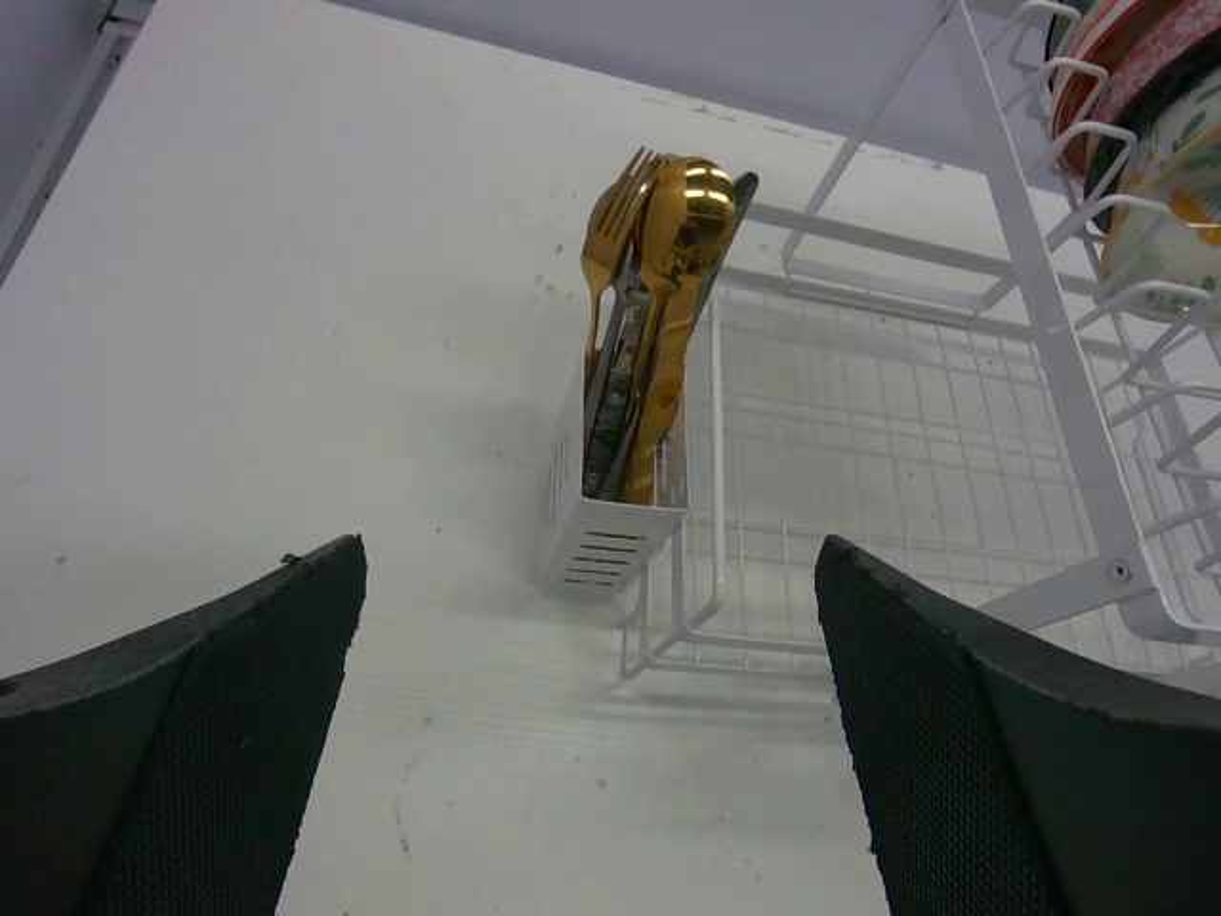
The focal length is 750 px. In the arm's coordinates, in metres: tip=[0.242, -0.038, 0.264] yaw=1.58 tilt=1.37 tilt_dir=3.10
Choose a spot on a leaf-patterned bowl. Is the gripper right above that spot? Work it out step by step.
Leaf-patterned bowl: pixel (1179, 180)
Spot straight below the gripper: (473, 769)
Gap right in the picture ≈ 0.200 m
Gap up in the picture ≈ 0.155 m
Picture right, in the arm's axes = (cos(yaw), sin(yaw)) = (cos(1.58), sin(1.58)) = (-0.009, 1.000)
Picture up, in the arm's axes = (-sin(yaw), cos(yaw)) = (-1.000, -0.009)
Move = gap right × picture right + gap up × picture up = 0.200 × (-0.009, 1.000) + 0.155 × (-1.000, -0.009) = (-0.157, 0.199) m
New position = tip + move = (0.242, -0.038) + (-0.157, 0.199) = (0.085, 0.161) m
Distance to move = √((-0.157)² + 0.199²) = 0.253 m
Lined up (within 0.02 m)? 0.253 ≥ 0.02, so no
